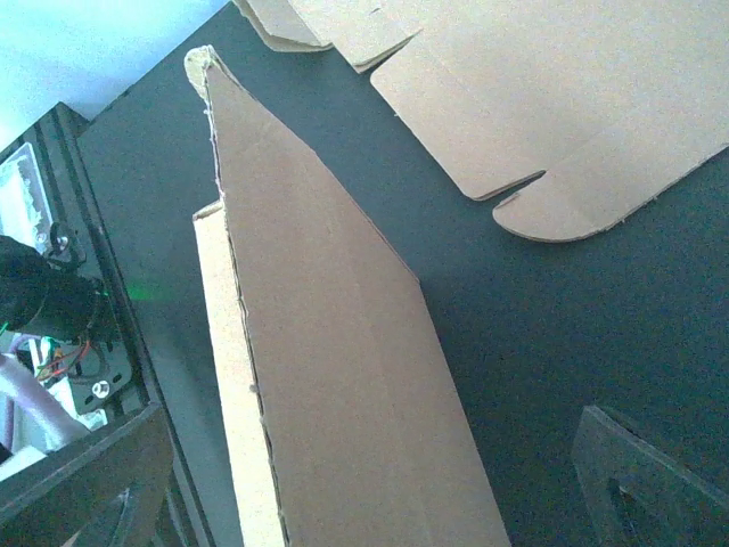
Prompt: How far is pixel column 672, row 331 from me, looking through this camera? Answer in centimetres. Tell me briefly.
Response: Pixel column 672, row 331 has a depth from the camera of 27.1 centimetres.

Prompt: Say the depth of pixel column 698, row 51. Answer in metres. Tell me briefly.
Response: In camera coordinates, pixel column 698, row 51 has a depth of 0.309 metres.

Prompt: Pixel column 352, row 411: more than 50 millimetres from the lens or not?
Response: Yes.

